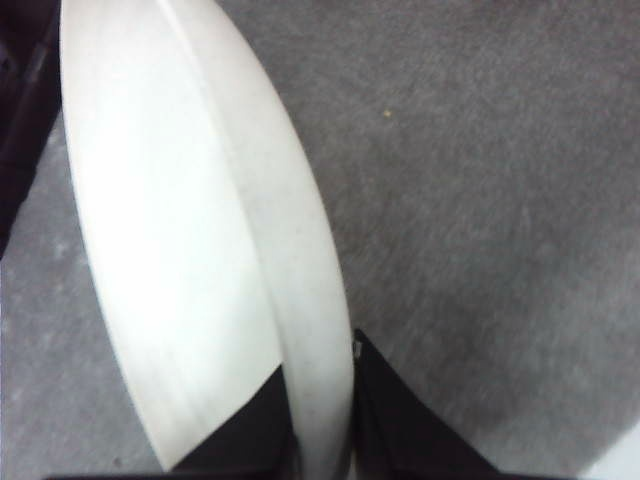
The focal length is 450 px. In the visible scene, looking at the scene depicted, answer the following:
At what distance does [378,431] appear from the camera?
7.8cm

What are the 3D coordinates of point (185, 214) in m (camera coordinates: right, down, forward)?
(-0.055, -0.009, 0.171)

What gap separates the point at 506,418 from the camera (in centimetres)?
16.4

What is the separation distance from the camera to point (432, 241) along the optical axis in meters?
0.172

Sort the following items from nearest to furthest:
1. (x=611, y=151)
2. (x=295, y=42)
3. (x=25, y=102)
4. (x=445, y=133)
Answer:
(x=611, y=151) < (x=445, y=133) < (x=295, y=42) < (x=25, y=102)

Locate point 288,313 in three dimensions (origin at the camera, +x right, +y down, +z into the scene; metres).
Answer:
(-0.007, 0.012, 0.073)

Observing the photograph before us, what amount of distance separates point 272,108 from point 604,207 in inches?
4.82

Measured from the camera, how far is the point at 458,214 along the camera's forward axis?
0.167 m

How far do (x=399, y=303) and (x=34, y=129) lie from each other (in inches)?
9.40

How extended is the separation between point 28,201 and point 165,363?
158 mm

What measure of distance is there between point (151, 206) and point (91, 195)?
0.057m

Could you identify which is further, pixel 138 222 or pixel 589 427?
pixel 138 222

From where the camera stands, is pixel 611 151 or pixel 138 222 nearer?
pixel 611 151

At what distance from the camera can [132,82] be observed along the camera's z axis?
163 millimetres

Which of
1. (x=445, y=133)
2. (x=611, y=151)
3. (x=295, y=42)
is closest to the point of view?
(x=611, y=151)

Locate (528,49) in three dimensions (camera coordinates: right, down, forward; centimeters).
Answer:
(6.8, -6.6, 15.9)

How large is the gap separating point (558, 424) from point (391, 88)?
5.36 inches

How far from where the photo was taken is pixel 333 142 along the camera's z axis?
7.49 inches

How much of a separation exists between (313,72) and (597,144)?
112 mm

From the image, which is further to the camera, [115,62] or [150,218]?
[150,218]

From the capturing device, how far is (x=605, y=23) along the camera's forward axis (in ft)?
0.489

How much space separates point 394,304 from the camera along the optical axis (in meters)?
0.179

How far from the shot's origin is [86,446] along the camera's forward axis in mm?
270
